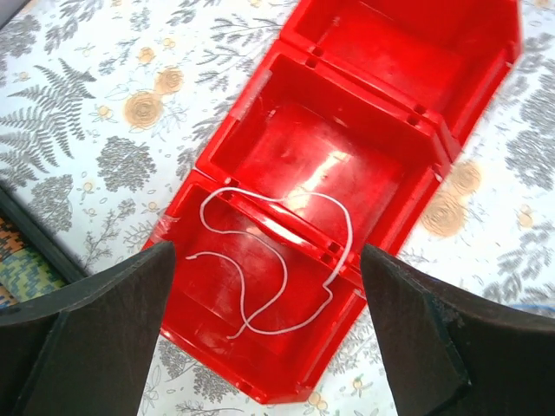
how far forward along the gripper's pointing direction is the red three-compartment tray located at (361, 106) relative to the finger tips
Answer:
About 15.2 cm along the axis.
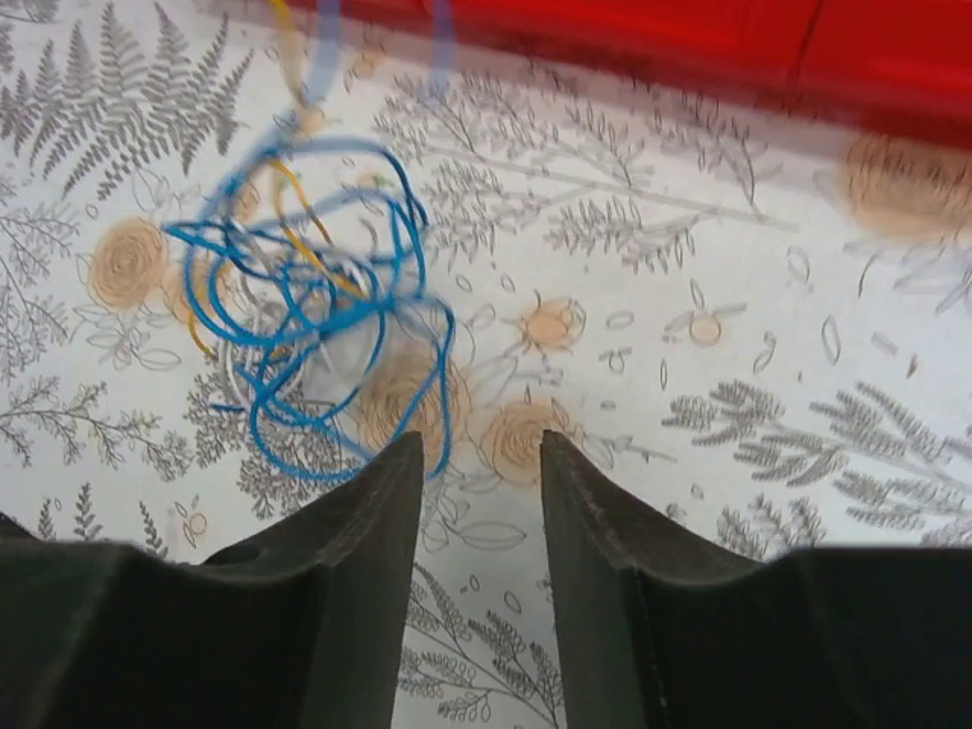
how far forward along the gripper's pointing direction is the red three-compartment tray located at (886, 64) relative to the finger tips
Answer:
About 7.4 cm along the axis.
